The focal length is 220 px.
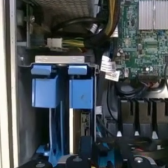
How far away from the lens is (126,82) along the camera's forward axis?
339mm

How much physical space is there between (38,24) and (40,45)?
2.8 centimetres

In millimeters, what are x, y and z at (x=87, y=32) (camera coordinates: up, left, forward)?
(80, -5, 344)

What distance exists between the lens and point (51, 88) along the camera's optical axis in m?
0.203

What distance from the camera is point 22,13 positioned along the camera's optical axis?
0.203m

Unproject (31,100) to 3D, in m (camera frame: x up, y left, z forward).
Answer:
(-0.017, 0.053, 0.226)

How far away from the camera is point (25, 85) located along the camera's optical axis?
0.210m

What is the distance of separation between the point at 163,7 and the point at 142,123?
168 mm

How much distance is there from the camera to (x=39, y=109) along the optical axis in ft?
0.815

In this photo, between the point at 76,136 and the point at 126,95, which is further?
the point at 126,95

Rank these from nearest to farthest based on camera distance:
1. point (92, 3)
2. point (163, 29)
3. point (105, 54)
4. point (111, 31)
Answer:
point (92, 3)
point (111, 31)
point (105, 54)
point (163, 29)

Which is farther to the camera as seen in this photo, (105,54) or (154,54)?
(154,54)

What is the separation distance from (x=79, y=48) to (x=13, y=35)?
0.107 metres

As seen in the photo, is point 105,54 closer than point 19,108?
No

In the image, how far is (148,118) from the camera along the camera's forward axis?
0.266 metres

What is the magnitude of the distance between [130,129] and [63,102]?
87 millimetres

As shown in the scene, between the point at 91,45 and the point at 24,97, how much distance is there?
0.346 feet

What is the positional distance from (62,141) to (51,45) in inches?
4.28

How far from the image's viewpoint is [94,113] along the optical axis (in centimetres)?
21.2

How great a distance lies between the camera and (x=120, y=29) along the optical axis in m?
0.328

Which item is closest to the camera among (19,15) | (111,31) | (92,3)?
(19,15)

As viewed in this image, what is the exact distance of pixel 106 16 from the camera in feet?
0.865

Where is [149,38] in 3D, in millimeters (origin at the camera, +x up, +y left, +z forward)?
(68, -97, 328)
